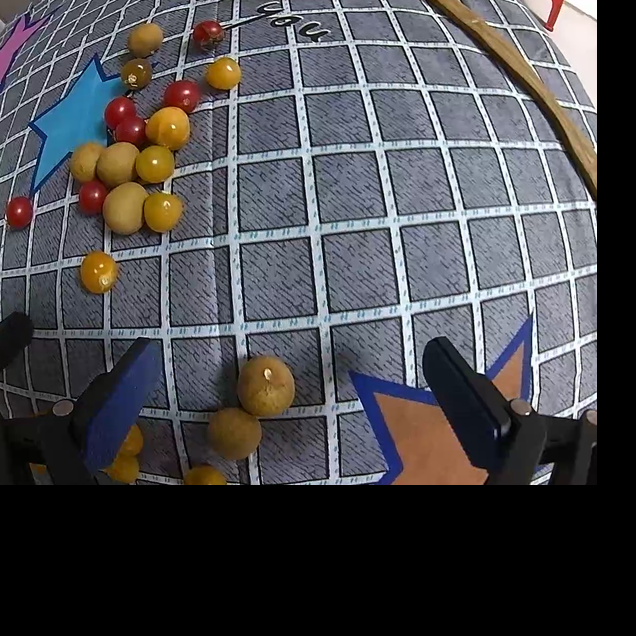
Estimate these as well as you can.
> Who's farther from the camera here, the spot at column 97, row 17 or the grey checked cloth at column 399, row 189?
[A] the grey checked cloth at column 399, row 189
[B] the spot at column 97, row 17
B
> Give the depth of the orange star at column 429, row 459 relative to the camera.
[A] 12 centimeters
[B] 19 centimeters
A
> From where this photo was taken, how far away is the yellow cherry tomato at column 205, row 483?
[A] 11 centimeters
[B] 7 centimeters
A
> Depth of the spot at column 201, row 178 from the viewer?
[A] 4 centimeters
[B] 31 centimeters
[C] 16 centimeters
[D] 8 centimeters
C
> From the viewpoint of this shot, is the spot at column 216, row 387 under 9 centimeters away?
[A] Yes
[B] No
B
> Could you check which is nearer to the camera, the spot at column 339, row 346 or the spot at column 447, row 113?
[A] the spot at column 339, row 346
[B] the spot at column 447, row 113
A
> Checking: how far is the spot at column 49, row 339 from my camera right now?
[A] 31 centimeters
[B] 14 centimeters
B
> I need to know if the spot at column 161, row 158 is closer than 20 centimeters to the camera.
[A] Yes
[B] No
A
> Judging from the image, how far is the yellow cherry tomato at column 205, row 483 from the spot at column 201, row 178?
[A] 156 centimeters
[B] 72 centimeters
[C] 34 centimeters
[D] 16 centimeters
D
